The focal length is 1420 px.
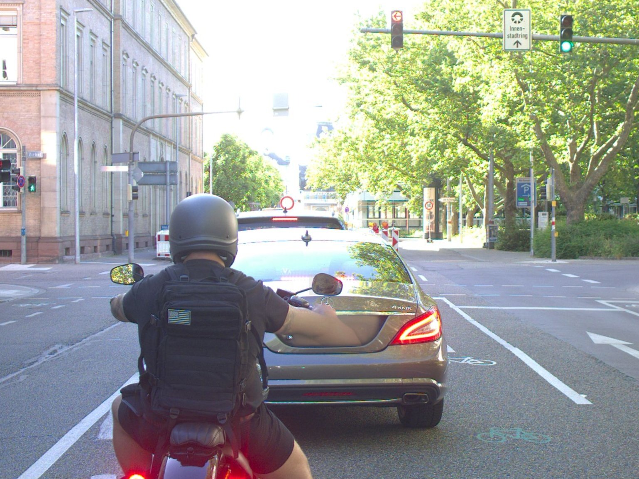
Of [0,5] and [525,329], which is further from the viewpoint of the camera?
[0,5]

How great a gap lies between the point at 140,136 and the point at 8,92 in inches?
587

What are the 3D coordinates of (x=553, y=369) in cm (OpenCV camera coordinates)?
(240, 132, 1456)

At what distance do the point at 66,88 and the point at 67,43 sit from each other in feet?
4.96

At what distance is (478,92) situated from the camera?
227 ft

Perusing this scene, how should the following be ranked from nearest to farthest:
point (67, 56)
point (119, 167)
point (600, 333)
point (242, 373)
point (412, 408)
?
1. point (242, 373)
2. point (412, 408)
3. point (600, 333)
4. point (67, 56)
5. point (119, 167)

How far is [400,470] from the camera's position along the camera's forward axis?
8627 mm

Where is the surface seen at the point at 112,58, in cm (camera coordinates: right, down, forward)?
(-833, -723, 5741)

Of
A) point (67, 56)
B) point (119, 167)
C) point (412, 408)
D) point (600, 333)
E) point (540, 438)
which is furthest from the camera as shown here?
point (119, 167)

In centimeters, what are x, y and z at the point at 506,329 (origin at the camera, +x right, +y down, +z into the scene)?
(261, 125, 1986)

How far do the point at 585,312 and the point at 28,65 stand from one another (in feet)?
98.1

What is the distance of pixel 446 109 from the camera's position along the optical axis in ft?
229

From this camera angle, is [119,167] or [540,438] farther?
[119,167]

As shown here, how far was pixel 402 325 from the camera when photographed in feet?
30.6

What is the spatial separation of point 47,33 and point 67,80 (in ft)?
5.63

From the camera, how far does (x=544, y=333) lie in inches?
758

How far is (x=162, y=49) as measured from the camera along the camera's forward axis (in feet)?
232

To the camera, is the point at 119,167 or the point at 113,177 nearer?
the point at 119,167

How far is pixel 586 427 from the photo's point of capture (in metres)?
10.5

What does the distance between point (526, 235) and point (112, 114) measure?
23.7 m

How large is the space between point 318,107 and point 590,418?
41.6 m

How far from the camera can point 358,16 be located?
75282 millimetres

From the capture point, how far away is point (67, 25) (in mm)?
48308
